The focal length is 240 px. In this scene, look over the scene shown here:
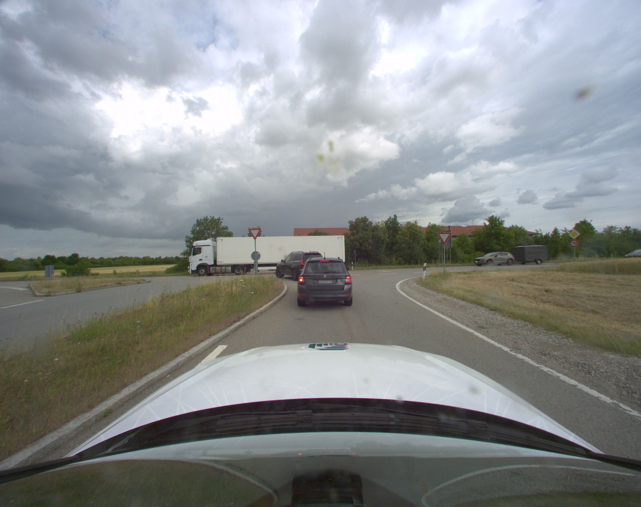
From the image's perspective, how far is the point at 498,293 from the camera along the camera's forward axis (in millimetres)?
8852

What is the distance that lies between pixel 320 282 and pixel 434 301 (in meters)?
4.01

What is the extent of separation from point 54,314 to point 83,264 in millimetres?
37783

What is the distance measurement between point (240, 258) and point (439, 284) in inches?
787

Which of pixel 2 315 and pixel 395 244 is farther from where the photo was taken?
pixel 395 244

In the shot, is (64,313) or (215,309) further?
(64,313)

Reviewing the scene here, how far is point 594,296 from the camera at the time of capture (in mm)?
7928

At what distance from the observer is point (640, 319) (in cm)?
546

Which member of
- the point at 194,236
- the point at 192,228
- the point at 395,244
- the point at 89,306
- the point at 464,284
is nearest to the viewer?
the point at 89,306

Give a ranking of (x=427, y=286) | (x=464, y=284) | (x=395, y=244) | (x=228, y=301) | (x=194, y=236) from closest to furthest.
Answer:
(x=228, y=301) < (x=427, y=286) < (x=464, y=284) < (x=194, y=236) < (x=395, y=244)

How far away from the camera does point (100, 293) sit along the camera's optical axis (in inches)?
452

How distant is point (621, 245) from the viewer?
43200 mm

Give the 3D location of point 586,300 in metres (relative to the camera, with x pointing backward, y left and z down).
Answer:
(-7.58, -8.28, 1.52)

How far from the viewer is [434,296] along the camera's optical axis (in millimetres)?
8589

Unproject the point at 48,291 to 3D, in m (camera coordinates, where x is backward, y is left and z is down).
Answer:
(-11.17, 12.89, 1.83)

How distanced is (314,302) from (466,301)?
4810 millimetres

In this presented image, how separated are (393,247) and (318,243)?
1981 centimetres

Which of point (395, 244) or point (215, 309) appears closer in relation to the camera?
point (215, 309)

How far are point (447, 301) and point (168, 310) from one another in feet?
26.1

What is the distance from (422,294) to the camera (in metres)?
9.18

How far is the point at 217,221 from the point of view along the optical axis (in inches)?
1484

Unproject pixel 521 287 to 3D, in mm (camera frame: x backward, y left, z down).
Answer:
(-10401, -8541, 1517)

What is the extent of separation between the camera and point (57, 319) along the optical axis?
6610mm
